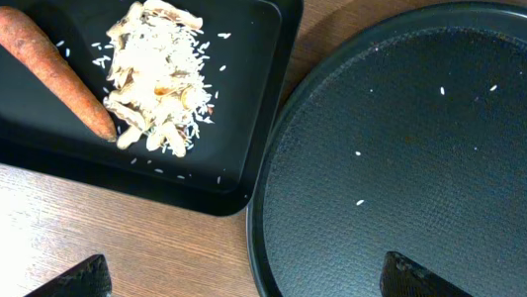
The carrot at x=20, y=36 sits 24.7 centimeters from the gripper's fingertips.
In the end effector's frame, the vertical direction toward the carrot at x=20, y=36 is up.
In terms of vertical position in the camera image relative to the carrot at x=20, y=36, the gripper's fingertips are further down.
